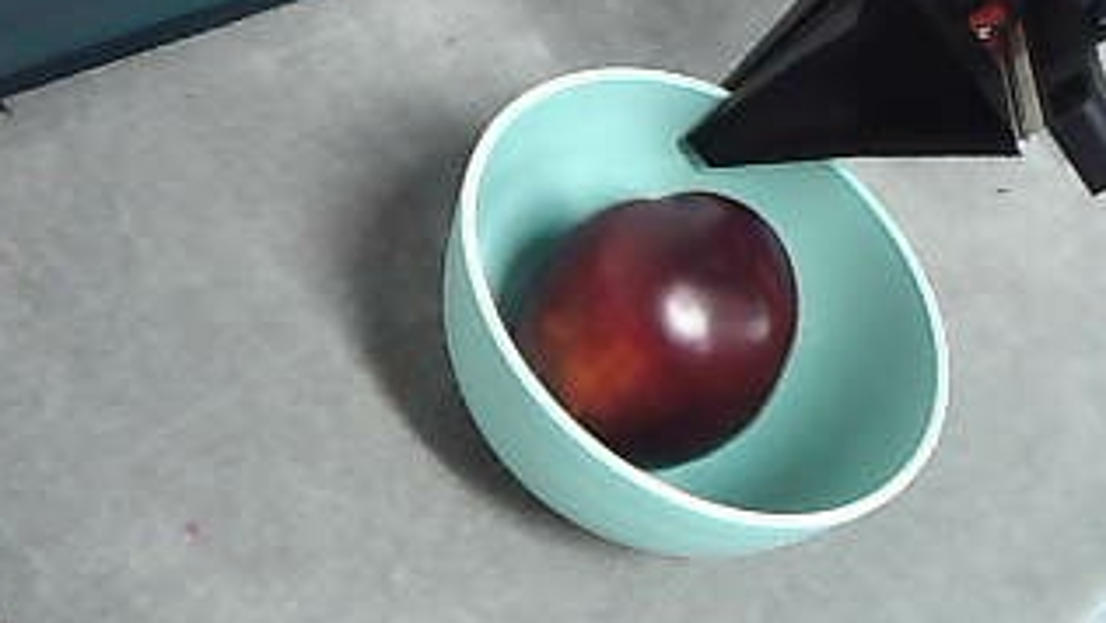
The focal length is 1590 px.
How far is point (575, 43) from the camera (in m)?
0.45
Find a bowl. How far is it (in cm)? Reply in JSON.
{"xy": [845, 435], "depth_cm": 36.7}
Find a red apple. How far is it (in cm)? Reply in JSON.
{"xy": [659, 313], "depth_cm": 34.3}
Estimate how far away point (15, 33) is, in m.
0.37
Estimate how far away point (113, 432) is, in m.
0.34
